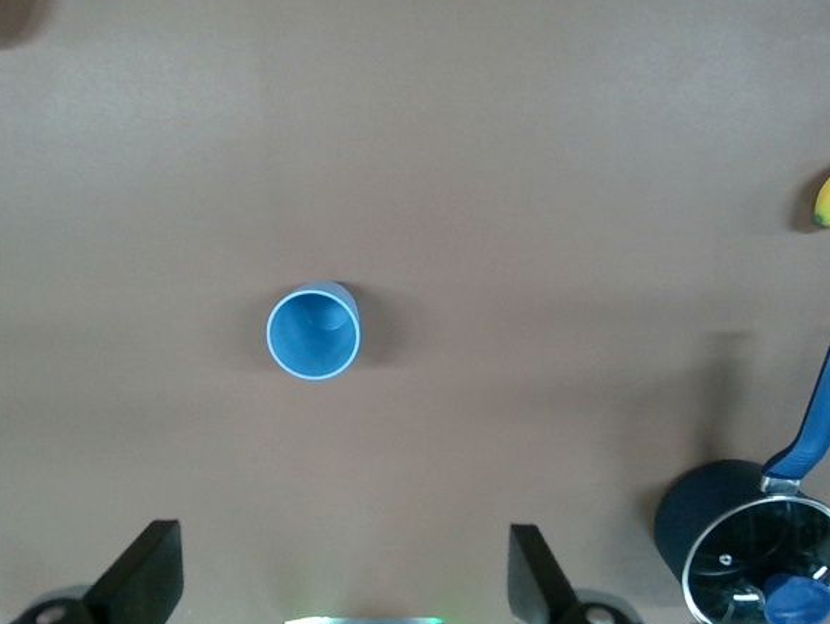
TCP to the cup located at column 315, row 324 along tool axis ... 0.414 m
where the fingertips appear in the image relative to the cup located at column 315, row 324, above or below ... Below
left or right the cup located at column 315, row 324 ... Left
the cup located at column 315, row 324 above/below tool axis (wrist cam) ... Up: 0.023 m
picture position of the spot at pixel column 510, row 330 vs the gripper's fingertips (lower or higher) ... Higher
